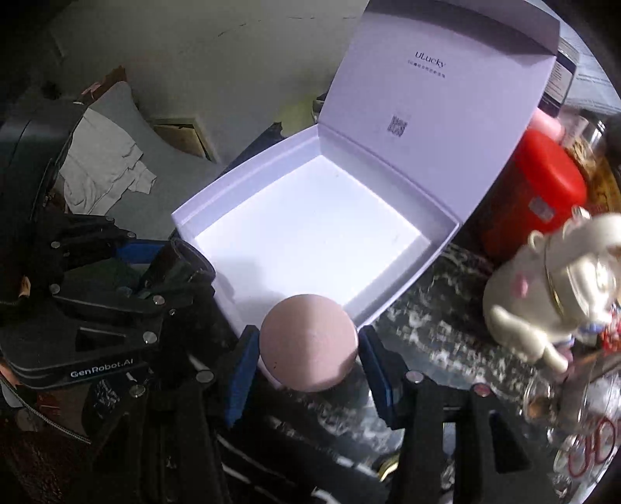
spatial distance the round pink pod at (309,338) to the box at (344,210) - 20.6 cm
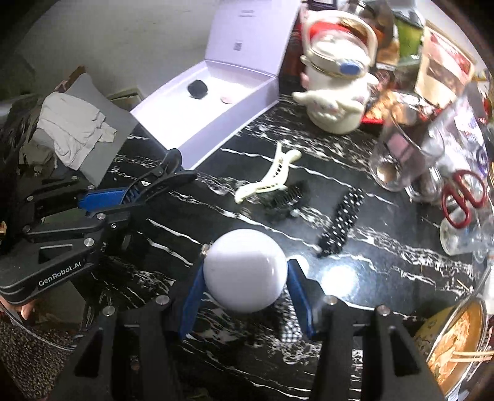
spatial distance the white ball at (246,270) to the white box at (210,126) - 23.2 cm
